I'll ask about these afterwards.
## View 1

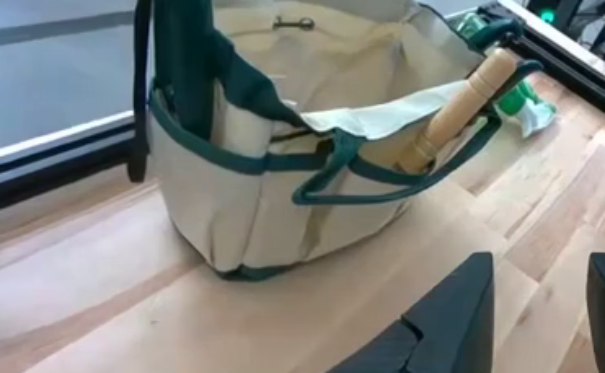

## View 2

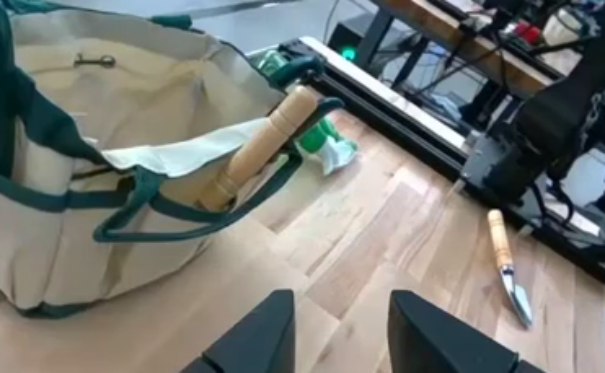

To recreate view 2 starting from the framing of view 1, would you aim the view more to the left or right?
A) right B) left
A
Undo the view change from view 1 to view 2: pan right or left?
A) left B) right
A
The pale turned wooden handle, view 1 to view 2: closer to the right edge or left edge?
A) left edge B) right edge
A
